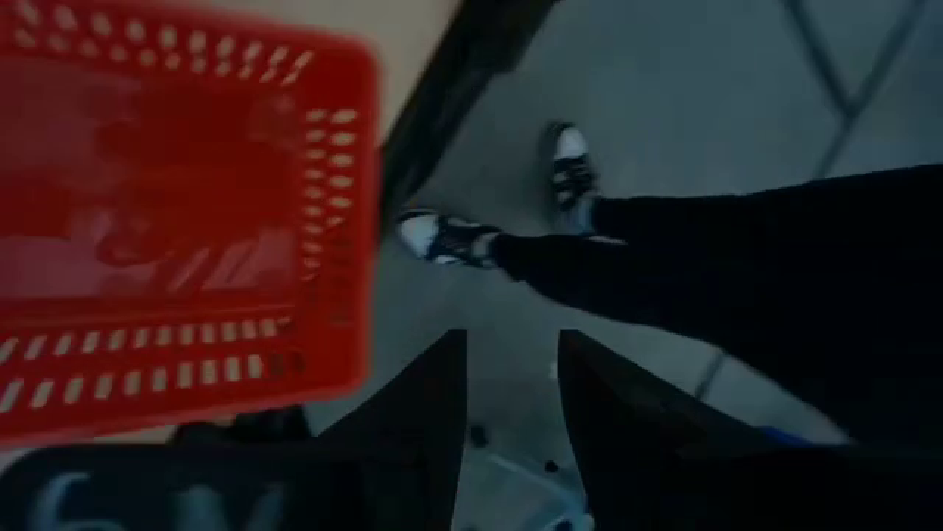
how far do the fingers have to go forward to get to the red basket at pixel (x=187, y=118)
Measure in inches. 2.9 in
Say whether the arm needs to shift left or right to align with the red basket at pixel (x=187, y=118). left
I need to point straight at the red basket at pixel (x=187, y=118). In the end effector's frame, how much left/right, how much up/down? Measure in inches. left by 4.3 in, up by 1.9 in
